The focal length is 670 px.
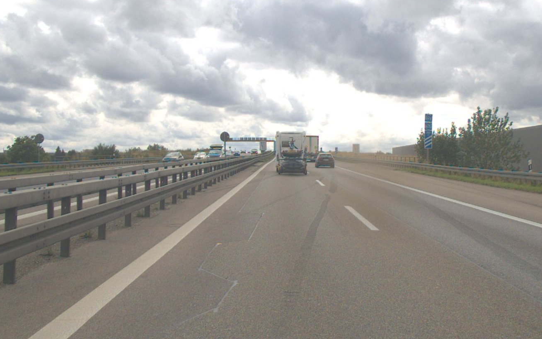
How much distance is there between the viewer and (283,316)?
20.4 feet

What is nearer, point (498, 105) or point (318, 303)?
point (318, 303)

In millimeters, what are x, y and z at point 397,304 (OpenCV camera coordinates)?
(1275, 1297, 6742)

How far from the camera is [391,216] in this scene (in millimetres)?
16198

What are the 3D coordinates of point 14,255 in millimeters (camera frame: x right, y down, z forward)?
(-2621, 838, 6976)

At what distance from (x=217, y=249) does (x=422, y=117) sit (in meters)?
49.5

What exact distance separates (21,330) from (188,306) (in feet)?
5.38

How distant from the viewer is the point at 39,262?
9265 mm

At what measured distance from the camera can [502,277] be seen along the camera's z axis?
8200 mm

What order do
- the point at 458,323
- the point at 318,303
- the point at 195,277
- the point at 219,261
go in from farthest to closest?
the point at 219,261 → the point at 195,277 → the point at 318,303 → the point at 458,323

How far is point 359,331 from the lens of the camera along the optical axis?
18.6 ft

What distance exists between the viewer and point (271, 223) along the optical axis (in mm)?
14433

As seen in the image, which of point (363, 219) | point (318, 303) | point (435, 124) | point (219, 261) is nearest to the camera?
point (318, 303)

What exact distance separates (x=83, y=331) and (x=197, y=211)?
11544mm

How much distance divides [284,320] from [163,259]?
382cm

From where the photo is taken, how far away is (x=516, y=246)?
432 inches

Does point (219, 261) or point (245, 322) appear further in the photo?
point (219, 261)

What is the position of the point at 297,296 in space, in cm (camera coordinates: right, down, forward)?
(28, 127, 709)

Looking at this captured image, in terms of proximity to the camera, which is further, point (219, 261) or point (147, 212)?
point (147, 212)

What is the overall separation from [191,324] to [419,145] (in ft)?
202

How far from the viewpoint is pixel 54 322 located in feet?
19.7

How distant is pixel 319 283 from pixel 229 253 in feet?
8.84

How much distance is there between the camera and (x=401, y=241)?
453 inches
